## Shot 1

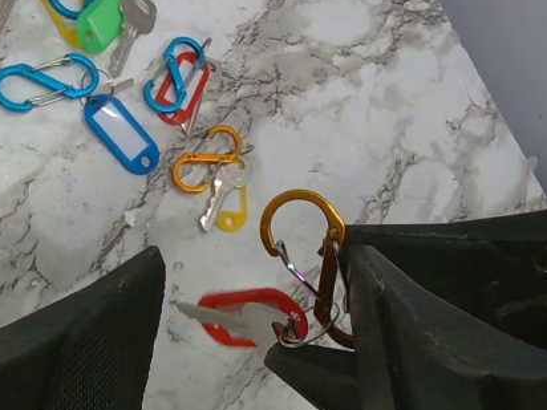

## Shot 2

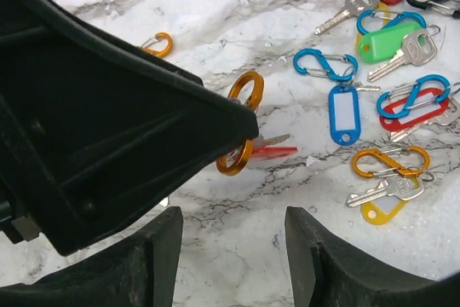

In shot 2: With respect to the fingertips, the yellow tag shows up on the right side of the frame.
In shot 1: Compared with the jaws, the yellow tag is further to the left in the image.
